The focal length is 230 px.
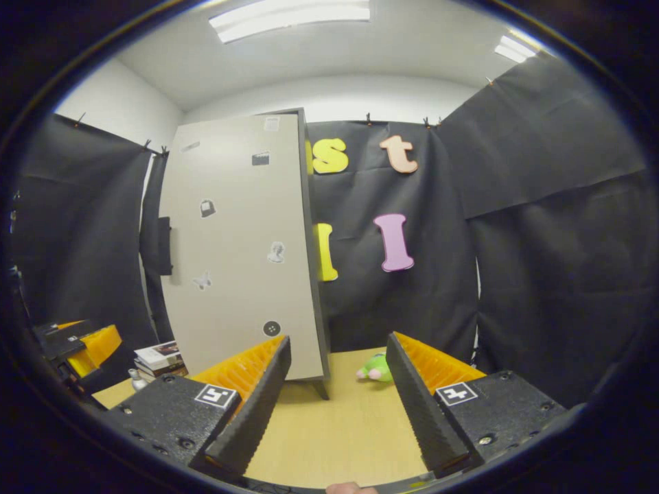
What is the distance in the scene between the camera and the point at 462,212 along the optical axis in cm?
94.1

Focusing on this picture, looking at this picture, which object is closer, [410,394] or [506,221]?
[410,394]

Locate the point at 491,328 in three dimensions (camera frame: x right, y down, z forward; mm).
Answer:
(779, 437, 776)

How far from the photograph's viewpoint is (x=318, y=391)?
0.52m

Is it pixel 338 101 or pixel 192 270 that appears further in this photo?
pixel 338 101

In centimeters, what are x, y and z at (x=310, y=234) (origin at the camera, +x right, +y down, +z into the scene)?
(-4.2, -3.2, 48.4)

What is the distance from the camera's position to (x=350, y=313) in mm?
962

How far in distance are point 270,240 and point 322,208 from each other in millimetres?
634

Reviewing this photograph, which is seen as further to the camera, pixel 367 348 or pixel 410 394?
pixel 367 348

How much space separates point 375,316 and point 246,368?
0.94 m

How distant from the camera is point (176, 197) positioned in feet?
1.37

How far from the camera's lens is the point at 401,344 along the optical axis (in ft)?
0.39

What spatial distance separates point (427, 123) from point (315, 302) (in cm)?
129.1

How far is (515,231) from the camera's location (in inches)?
26.22

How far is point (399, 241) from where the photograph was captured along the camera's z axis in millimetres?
970

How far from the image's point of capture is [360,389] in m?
0.54

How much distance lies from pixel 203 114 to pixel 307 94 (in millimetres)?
826

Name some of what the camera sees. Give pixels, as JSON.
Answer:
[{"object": "small grey bottle", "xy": [135, 376]}]
